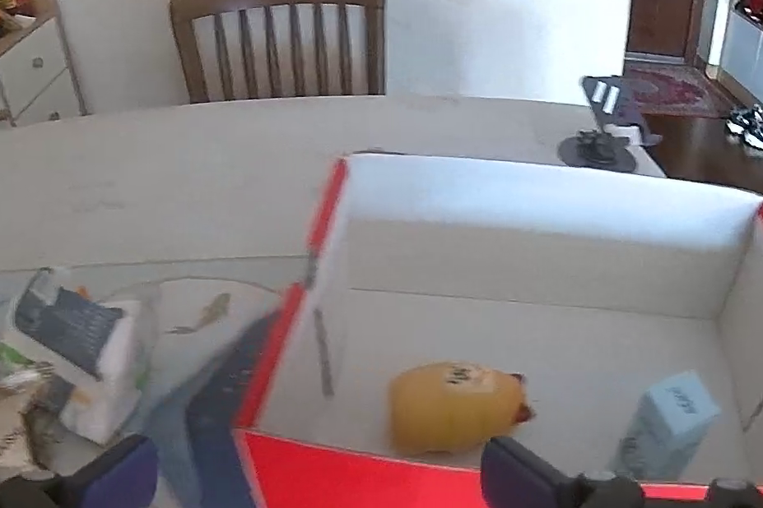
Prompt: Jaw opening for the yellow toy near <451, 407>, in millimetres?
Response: 50 mm

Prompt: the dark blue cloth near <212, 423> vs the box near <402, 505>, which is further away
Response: the dark blue cloth

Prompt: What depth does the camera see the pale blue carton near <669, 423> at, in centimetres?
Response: 24.9 cm

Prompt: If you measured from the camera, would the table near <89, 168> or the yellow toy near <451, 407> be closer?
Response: the yellow toy

